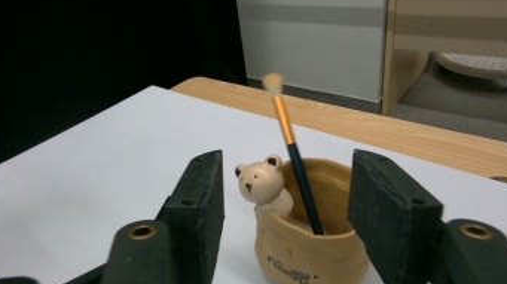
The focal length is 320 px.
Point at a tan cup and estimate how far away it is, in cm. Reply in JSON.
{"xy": [315, 263], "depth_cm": 18.8}
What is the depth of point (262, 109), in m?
0.496
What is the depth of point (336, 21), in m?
1.374
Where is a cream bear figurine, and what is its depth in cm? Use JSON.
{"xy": [260, 179], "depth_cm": 18.3}
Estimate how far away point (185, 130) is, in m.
0.442
